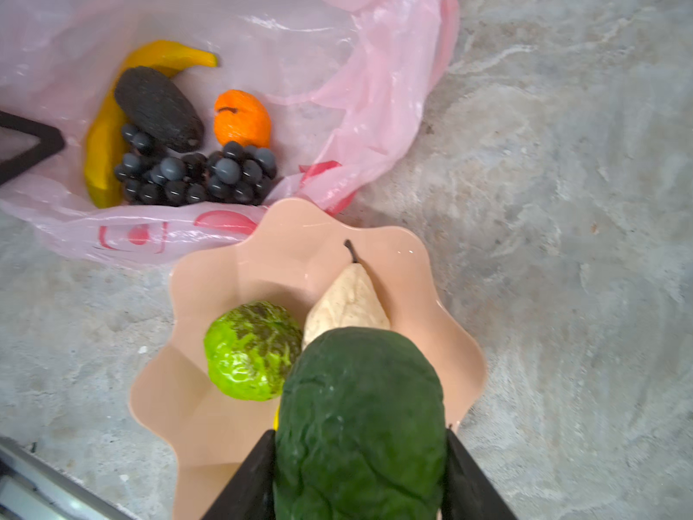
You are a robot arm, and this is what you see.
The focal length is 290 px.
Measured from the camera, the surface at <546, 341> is 25 cm away.
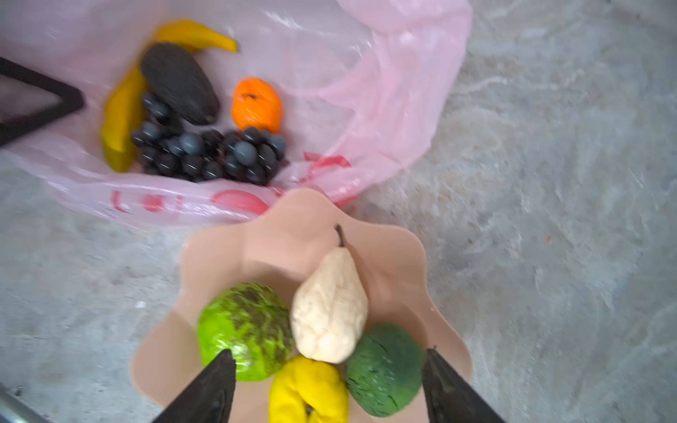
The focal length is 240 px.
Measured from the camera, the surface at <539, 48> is 30 cm away.
